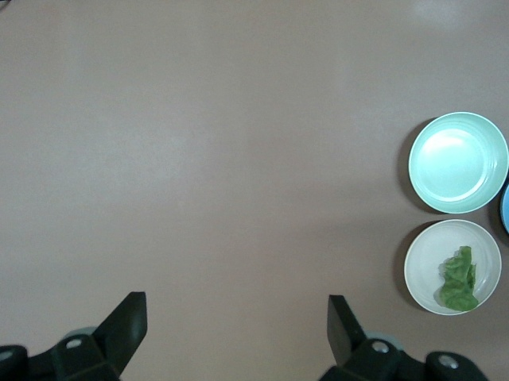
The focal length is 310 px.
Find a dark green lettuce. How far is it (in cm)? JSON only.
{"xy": [460, 279], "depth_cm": 60.5}
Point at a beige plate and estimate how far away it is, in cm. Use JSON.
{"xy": [425, 262], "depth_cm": 63.3}
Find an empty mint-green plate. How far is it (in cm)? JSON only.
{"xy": [458, 163], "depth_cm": 61.1}
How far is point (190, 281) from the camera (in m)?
0.630
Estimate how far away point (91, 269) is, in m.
0.625
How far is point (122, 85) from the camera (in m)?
0.594
